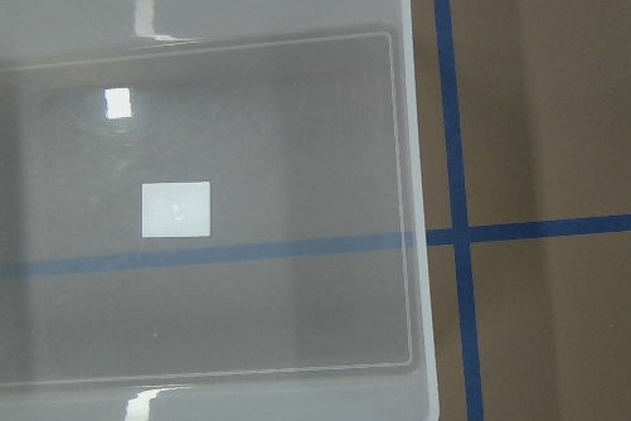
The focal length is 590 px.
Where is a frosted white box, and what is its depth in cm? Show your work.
Position in the image: (174, 207)
Edges: (142, 209), (209, 209)
Size in the image = 209 - 142 = 67 px
Actual size ~ 4.4 cm
Distance = focal length * actual size / size in the image = 590 * 4.4 / 67 = 38.7 cm
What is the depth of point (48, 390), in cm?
37.4
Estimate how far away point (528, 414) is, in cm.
35.6
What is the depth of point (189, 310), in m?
0.372
